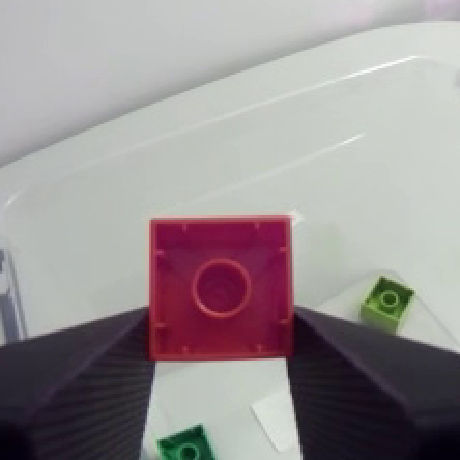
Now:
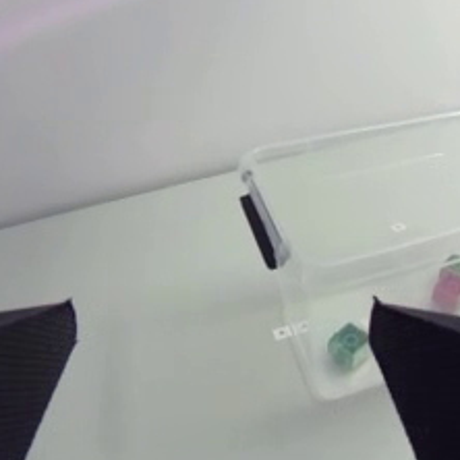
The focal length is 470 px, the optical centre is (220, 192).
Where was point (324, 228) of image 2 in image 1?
hidden
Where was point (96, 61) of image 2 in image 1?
out of view
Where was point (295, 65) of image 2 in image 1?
out of view
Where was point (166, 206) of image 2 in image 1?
out of view
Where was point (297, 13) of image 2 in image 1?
out of view
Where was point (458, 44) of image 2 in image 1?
out of view
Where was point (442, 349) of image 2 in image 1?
on the gripper
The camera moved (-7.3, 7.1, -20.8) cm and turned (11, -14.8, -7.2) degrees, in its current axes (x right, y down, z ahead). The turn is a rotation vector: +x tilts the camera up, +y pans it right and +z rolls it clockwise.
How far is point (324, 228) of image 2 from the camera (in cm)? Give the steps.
In image 1: hidden, so can't triangulate
Depth by eye ≈ 46.4 cm
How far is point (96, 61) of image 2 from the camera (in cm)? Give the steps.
In image 1: out of view, so can't triangulate
Depth by eye ≈ 67.1 cm
